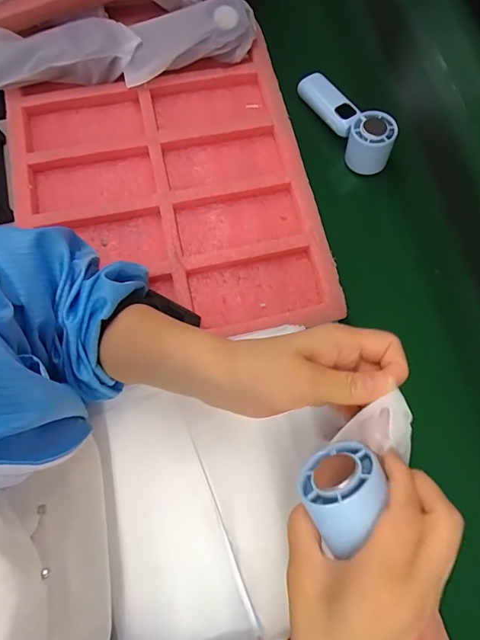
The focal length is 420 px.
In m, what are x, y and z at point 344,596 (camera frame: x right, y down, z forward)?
(0.056, 0.145, 0.244)

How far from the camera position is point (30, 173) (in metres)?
0.485

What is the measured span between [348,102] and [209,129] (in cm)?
18.2

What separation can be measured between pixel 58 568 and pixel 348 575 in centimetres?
18.8

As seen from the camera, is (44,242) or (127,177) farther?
(127,177)

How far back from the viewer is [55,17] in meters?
0.474

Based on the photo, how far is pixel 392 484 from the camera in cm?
26.2

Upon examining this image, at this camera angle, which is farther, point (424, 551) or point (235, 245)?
point (235, 245)

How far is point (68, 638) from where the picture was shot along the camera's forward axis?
293 mm

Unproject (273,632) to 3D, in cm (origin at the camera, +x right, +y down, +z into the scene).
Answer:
(2.7, 24.4, 36.7)

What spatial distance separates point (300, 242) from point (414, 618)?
338 mm

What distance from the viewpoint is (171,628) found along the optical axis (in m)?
0.395

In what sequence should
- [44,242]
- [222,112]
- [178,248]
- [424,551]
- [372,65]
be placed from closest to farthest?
[424,551]
[44,242]
[178,248]
[222,112]
[372,65]

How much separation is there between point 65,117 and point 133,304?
0.309 metres

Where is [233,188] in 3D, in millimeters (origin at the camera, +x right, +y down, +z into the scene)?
(-7, -155, 477)

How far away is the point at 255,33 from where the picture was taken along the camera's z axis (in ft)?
1.695

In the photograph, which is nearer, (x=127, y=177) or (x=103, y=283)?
(x=103, y=283)

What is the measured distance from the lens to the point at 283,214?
0.496 metres

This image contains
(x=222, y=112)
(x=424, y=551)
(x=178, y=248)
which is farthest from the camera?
(x=222, y=112)

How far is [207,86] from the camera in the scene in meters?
0.521

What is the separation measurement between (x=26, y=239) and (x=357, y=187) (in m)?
0.441

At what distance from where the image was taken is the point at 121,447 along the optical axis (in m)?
0.436

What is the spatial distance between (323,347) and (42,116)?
46.0cm
